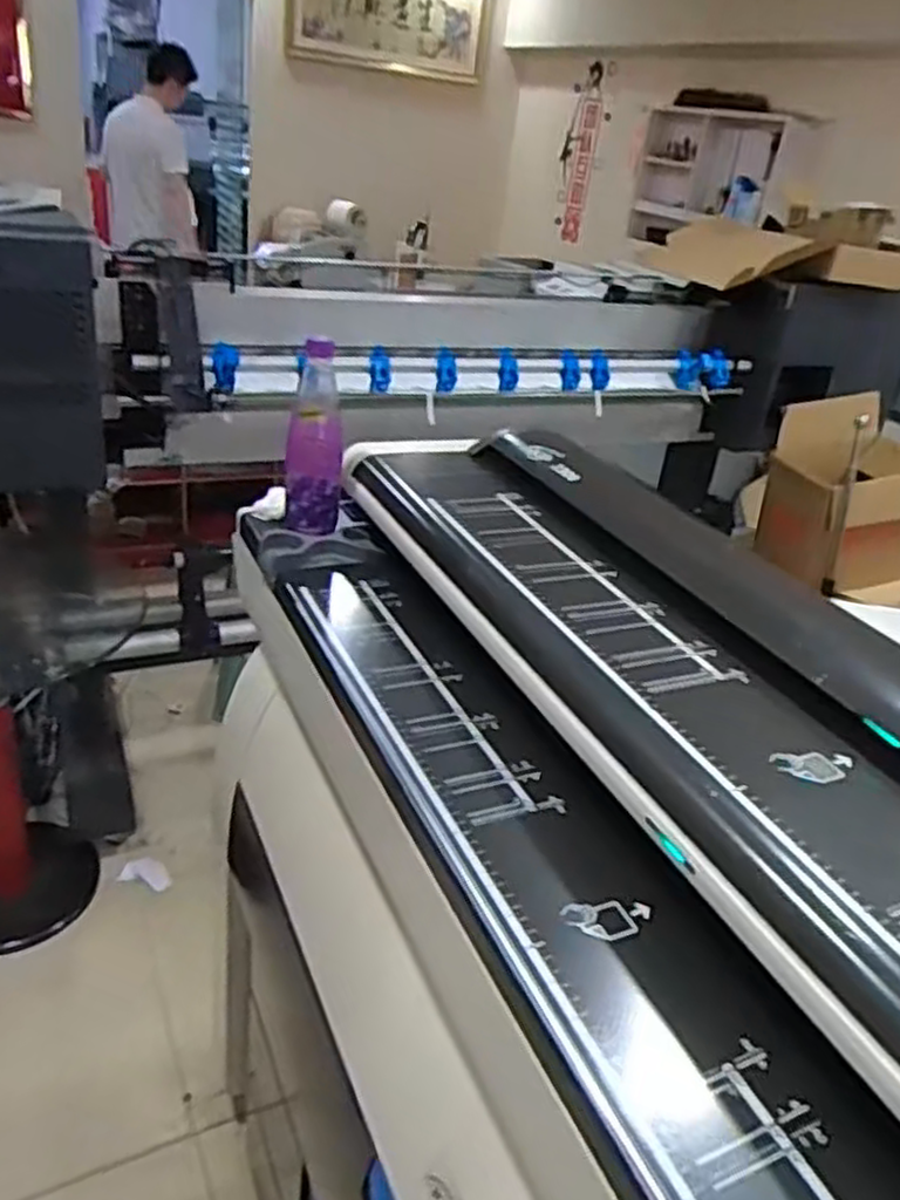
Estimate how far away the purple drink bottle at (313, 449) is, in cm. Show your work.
Edge pixels: (313, 338), (313, 535)
Physical size ≈ 23.8 cm
Size in pixels = 535 − 338 = 197 px
Focal length ≈ 860 px
Depth = focal length × physical size ÷ size in pixels = 860 × 23.8 ÷ 197 = 103.9 cm
